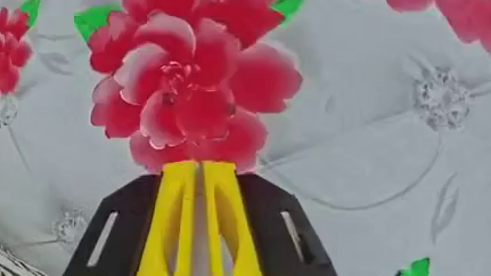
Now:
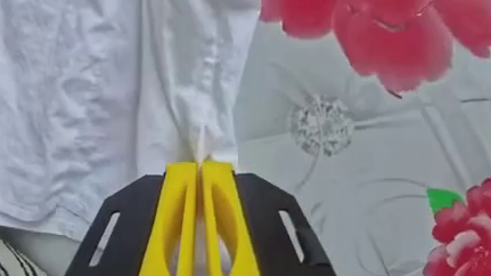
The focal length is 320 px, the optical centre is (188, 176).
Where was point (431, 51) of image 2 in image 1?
moved
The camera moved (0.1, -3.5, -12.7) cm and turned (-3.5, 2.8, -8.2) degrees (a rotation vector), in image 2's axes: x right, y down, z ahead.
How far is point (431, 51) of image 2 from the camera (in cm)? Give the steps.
In image 1: it moved, so can't triangulate
Estimated depth ~ 14.3 cm
